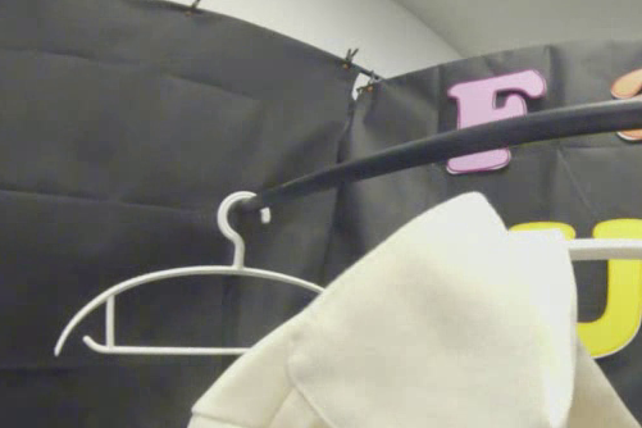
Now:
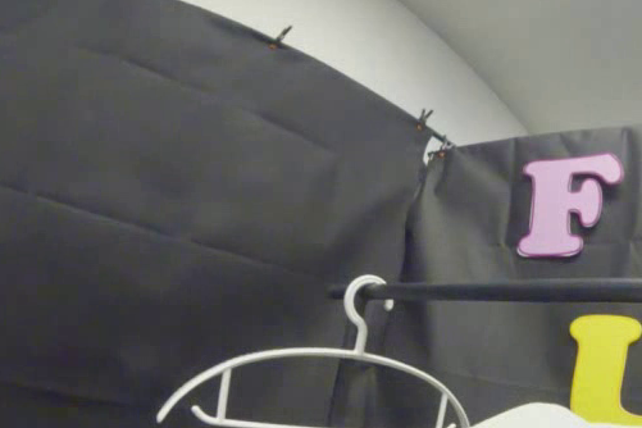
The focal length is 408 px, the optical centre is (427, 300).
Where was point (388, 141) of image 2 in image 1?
[313, 82]
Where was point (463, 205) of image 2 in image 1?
[391, 132]
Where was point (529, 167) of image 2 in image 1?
[454, 89]
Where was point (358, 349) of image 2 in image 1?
[236, 264]
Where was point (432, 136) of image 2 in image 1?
[360, 73]
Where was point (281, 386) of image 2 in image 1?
[224, 331]
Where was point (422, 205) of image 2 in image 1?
[352, 137]
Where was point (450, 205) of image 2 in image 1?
[379, 134]
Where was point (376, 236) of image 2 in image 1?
[304, 174]
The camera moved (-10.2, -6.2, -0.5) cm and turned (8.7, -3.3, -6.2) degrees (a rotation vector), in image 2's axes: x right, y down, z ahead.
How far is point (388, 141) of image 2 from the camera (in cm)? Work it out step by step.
Same point in image 1: (313, 82)
Lens distortion: too large to triangulate
Depth ≈ 127.8 cm
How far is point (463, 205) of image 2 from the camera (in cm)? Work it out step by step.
Same point in image 1: (391, 132)
Lens distortion: too large to triangulate
Depth ≈ 122.5 cm
